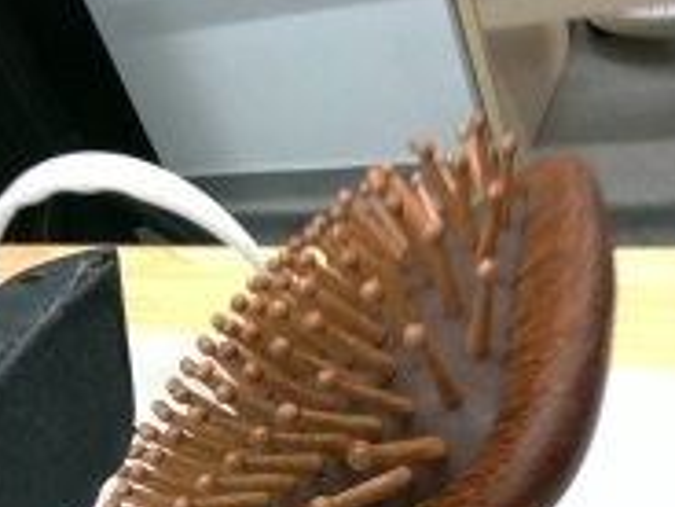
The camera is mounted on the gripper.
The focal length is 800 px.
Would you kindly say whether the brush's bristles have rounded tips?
Yes, they do.

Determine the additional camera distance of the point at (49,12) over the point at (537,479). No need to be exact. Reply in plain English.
About 1250 millimeters.

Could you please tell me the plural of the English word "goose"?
Geese

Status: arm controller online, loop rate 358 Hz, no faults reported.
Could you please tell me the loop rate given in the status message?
358 Hz

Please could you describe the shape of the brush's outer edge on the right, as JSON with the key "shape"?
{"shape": "curved"}

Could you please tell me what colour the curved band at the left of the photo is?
The curved band is white.

